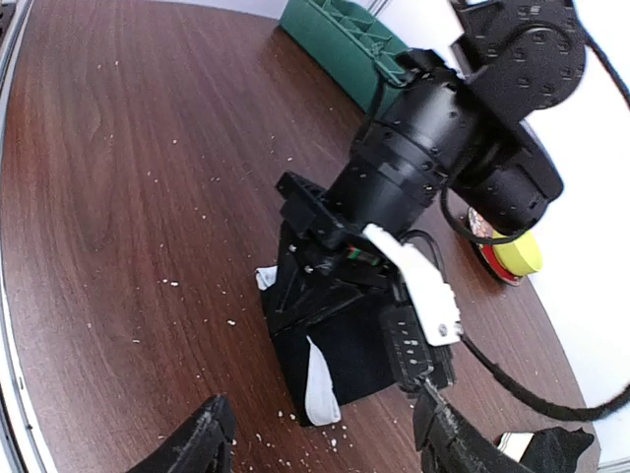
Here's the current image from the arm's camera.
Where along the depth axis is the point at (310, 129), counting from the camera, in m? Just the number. 0.407
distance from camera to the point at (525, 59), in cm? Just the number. 11.8
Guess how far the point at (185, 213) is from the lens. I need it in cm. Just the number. 25.9
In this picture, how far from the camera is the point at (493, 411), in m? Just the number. 0.324
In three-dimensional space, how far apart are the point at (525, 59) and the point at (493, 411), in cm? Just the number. 37.5
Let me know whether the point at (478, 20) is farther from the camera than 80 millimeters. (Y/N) Y.
